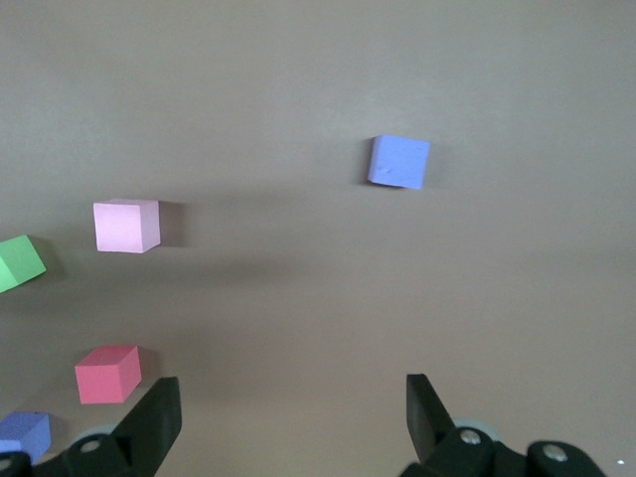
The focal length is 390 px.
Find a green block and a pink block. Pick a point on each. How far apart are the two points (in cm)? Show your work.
Green block: pixel (21, 263), depth ≈ 52.3 cm
Pink block: pixel (109, 373), depth ≈ 53.4 cm
Gap in the image plane ≈ 19.2 cm
Depth gap = 53.4 − 52.3 = 1.1 cm
Straight-line distance = √(gap in the image plane² + depth gap²) = √(19.2² + 1.1²) = 19.2 cm
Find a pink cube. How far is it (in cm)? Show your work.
Pixel: (126, 224)
Edges: (126, 200), (126, 251)
Apparent size = 251 − 200 = 51 px
Real size ≈ 6.6 cm
Distance from the camera = focal length × real size ÷ apparent size = 390 × 6.6 ÷ 51 = 50.5 cm
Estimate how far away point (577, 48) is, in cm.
50.2
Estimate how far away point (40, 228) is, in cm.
54.9
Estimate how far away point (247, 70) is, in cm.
50.6
